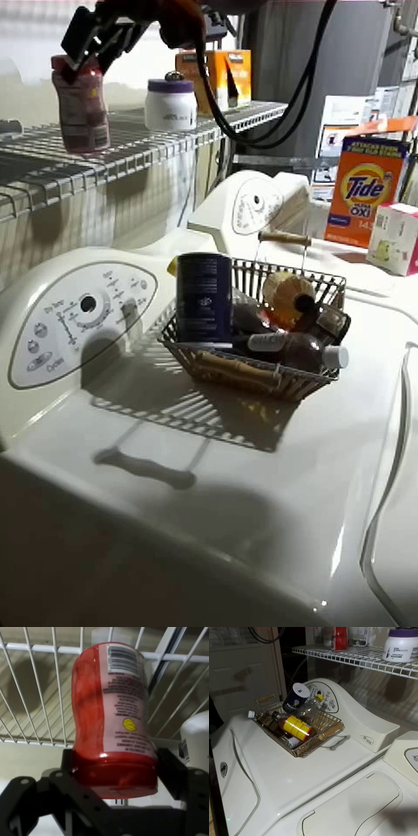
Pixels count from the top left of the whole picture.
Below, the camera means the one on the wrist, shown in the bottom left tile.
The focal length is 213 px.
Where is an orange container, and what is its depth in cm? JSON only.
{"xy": [89, 705], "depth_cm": 16.1}
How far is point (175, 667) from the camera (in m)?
0.211
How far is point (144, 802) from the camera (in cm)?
41.4
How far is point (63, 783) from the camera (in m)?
0.111
